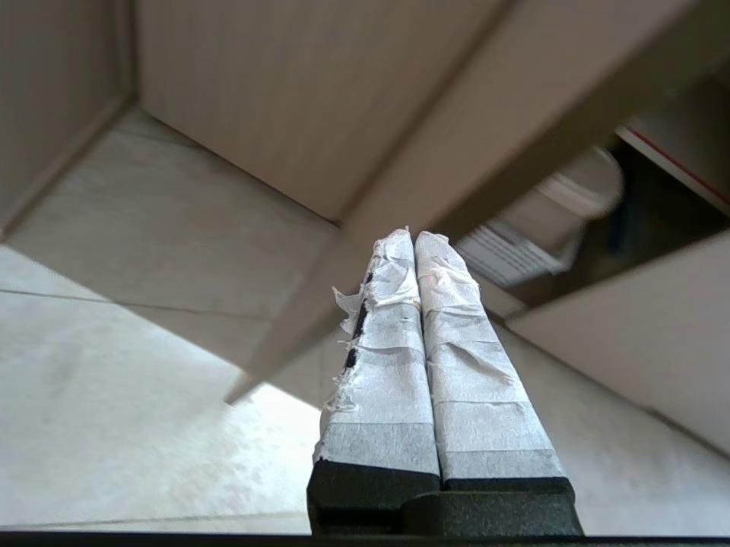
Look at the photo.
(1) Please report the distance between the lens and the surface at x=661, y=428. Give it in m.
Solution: 1.182 m
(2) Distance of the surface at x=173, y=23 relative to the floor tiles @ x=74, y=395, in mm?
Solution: 585 mm
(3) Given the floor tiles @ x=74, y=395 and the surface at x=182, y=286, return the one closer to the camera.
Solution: The floor tiles @ x=74, y=395
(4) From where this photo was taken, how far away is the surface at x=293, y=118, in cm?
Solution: 79.8 cm
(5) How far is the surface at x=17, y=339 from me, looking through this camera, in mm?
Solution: 768 mm
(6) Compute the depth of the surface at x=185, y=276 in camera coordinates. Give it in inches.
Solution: 35.3 in
